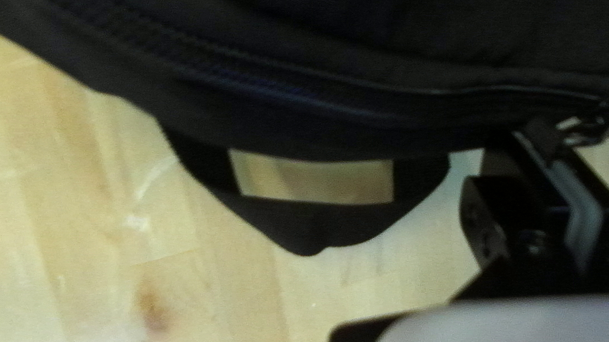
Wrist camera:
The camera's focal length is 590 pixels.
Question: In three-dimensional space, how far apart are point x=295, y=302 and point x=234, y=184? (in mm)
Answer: Close to 61 millimeters.

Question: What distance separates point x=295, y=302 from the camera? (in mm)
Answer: It's roughly 250 millimeters from the lens.

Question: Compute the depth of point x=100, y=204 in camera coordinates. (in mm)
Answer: 213 millimeters or so.

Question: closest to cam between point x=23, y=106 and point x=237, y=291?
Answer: Looks like point x=23, y=106.

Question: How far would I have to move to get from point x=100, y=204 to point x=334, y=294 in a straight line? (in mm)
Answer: That's roughly 106 millimeters.

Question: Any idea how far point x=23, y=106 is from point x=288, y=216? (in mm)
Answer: ~103 millimeters

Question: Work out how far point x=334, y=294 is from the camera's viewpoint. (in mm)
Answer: I'd say 256 millimeters.

